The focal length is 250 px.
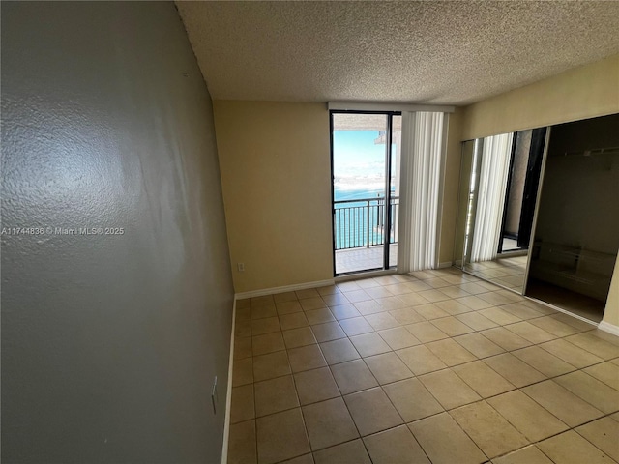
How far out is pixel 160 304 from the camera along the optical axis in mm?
744

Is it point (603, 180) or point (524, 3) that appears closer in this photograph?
point (524, 3)

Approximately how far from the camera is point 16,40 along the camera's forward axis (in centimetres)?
32

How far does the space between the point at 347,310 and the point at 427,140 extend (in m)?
2.51

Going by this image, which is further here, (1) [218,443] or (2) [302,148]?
(2) [302,148]

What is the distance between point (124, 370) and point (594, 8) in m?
2.72

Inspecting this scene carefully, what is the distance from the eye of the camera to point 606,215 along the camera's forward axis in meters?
2.46

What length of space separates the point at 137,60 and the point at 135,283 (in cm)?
66

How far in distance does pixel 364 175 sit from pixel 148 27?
11.9ft

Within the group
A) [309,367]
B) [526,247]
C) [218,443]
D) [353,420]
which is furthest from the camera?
[526,247]

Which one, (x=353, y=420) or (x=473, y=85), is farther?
(x=473, y=85)

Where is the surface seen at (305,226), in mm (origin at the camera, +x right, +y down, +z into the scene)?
(-56, -69, 3178)

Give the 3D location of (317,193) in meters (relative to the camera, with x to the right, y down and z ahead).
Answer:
(0.10, -0.48, 3.12)

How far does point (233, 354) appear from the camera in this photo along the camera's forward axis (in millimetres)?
2139

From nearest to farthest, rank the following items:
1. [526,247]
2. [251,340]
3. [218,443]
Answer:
[218,443] < [251,340] < [526,247]

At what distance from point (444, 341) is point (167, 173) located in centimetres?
246

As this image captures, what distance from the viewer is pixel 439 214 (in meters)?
3.66

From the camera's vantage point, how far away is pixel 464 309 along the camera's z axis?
8.82ft

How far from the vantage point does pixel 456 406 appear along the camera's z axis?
159cm

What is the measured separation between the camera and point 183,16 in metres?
1.34

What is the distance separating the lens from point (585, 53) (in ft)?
6.43

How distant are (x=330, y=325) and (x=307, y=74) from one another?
7.70 ft

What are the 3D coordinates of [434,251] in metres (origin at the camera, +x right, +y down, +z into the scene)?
(1.92, 0.30, 3.78)
